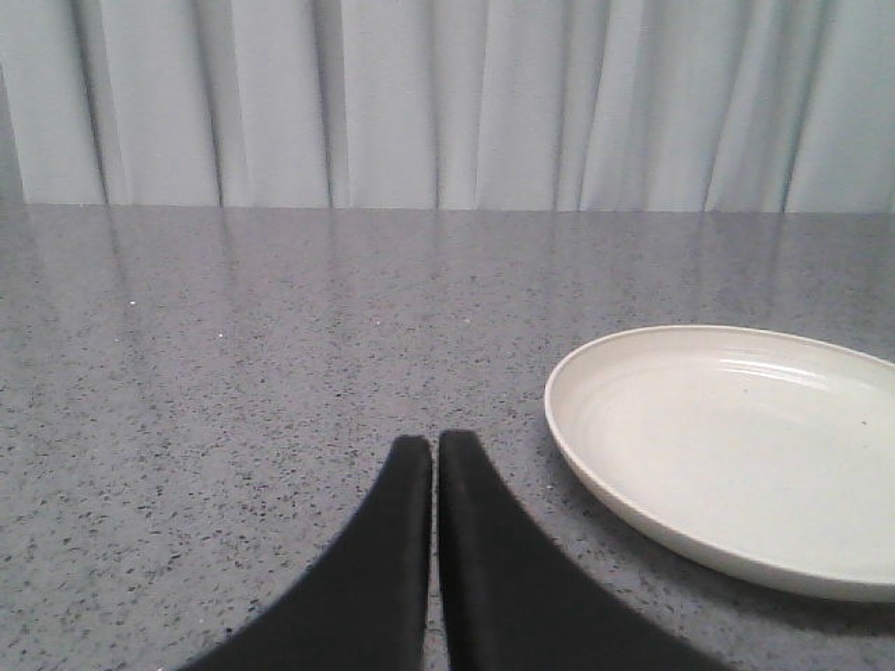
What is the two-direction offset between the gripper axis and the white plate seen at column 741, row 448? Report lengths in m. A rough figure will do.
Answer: 0.15 metres to the right / 0.11 metres down
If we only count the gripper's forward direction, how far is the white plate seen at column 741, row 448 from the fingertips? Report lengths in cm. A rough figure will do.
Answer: ~17 centimetres
